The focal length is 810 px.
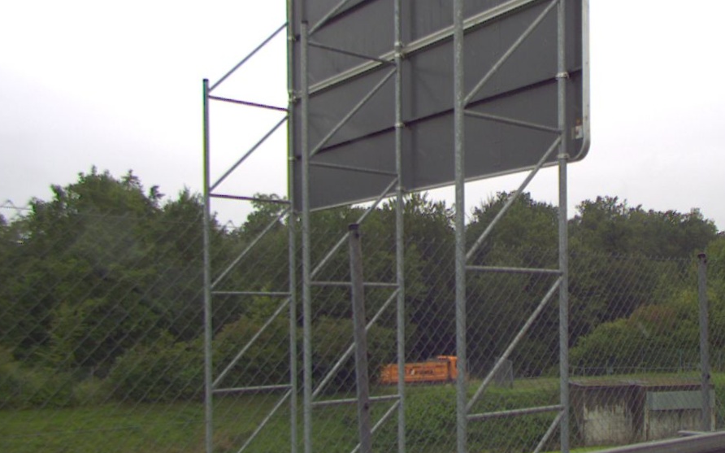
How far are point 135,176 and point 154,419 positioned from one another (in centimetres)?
3776

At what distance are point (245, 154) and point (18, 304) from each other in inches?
2301

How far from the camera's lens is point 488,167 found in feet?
22.2

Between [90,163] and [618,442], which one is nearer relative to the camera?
[618,442]

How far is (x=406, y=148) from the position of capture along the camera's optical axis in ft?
25.2

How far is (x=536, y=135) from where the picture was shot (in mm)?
6302

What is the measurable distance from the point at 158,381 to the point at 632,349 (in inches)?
1318

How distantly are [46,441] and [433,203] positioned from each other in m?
49.2

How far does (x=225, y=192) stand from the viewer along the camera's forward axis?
8944 millimetres

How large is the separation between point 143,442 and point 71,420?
11.2ft

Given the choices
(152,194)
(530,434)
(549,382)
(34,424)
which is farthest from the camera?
(152,194)

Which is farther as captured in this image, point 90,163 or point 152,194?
point 152,194

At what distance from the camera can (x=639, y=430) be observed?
148 ft

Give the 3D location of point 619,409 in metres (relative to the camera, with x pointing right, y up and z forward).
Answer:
(15.12, -10.31, 45.36)

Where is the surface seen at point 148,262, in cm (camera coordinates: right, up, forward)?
(-1476, -253, 5913)

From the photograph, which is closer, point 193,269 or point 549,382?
point 549,382

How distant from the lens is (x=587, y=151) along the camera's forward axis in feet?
18.8

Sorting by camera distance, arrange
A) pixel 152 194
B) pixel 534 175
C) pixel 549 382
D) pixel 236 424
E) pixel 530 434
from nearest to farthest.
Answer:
1. pixel 534 175
2. pixel 236 424
3. pixel 530 434
4. pixel 549 382
5. pixel 152 194

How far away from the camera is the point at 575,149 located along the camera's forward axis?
19.3 ft

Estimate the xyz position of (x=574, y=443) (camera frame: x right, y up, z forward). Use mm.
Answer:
(12184, -11997, 44622)

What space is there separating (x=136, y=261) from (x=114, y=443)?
22.3 metres

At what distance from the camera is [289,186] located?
368 inches

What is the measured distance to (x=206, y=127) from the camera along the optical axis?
8.86m
